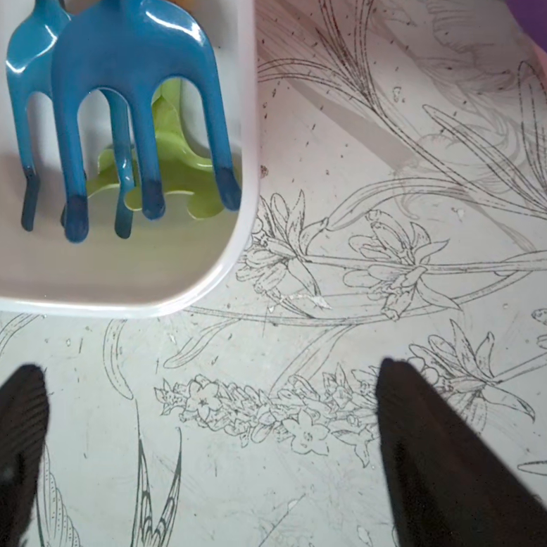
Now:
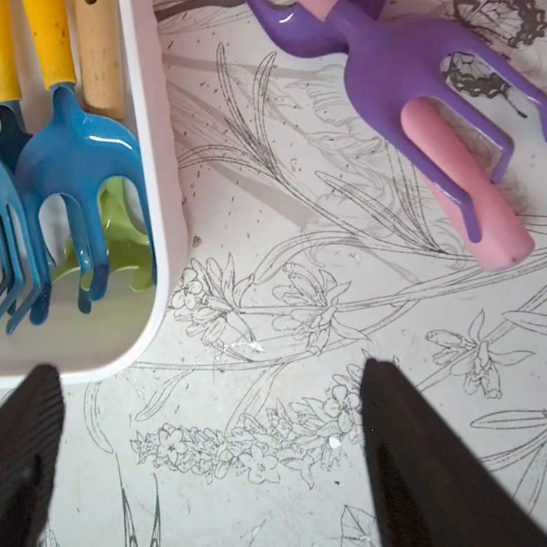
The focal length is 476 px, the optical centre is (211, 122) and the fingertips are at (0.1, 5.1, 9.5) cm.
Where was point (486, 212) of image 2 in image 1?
out of view
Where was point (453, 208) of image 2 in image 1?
out of view
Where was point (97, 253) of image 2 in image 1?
[148, 168]
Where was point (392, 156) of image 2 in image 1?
[524, 97]
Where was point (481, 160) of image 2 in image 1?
out of view
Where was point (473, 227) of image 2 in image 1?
out of view
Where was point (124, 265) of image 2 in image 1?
[173, 189]
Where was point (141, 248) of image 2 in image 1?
[195, 172]
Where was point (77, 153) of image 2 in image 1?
[131, 44]
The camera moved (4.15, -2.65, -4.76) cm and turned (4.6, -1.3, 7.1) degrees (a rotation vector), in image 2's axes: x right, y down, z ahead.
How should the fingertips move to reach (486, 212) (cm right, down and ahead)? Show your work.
Match in image 1: out of view, so can't triangulate
Estimated depth ≈ 21.1 cm
Right of the camera ≈ 12.2 cm
Down from the camera ≈ 3.8 cm
From the fingertips = (right, down, depth) − fingertips = (12.2, 3.8, 21.1) − (0.1, 5.1, 9.5) = (12.1, -1.3, 11.6) cm
Between the fingers? no
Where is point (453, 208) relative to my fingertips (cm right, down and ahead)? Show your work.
Match in image 1: out of view, so can't triangulate
Estimated depth ≈ 22.1 cm
Right of the camera ≈ 11.3 cm
Down from the camera ≈ 3.7 cm
From the fingertips = (right, down, depth) − fingertips = (11.3, 3.7, 22.1) − (0.1, 5.1, 9.5) = (11.2, -1.4, 12.6) cm
Between the fingers? no
